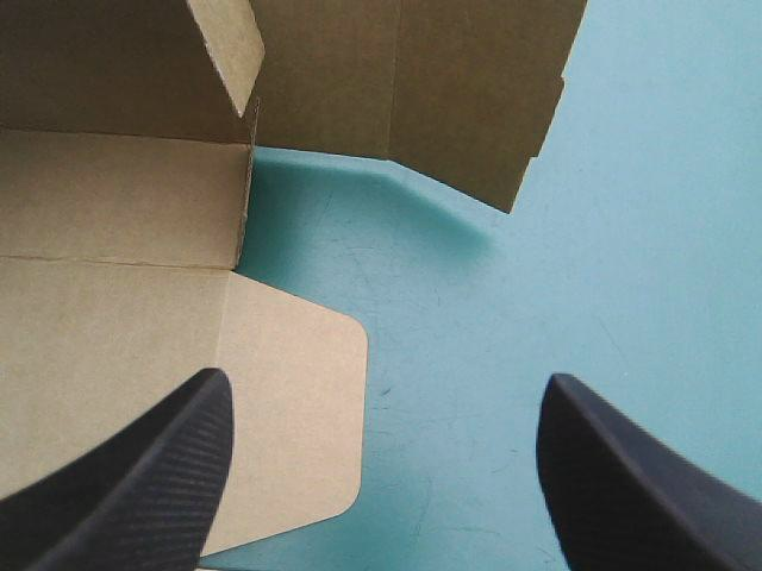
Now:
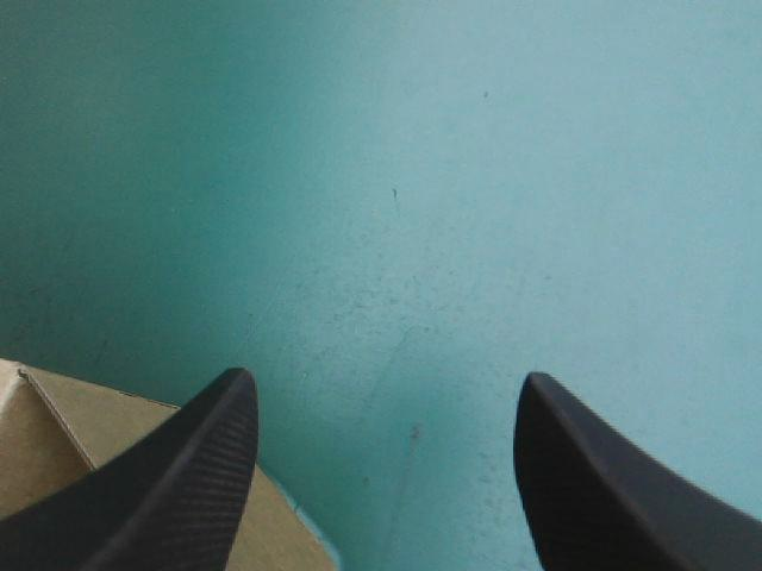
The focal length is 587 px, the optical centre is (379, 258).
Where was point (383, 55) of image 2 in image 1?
out of view
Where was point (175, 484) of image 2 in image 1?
on the gripper
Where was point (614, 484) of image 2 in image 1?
on the gripper
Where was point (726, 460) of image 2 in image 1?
[629, 151]
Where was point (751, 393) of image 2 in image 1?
[639, 112]
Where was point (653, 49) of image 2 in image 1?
out of view
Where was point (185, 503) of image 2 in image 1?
on the gripper
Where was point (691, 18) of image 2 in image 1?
out of view
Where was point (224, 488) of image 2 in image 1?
on the gripper
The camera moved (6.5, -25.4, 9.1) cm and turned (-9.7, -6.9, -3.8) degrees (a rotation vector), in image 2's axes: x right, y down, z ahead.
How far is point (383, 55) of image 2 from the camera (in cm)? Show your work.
Same point in image 1: out of view, so can't triangulate
Estimated depth ≈ 39.3 cm
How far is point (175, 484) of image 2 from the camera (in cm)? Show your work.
Same point in image 1: it moves with the camera, so can't triangulate
Estimated depth ≈ 7.9 cm
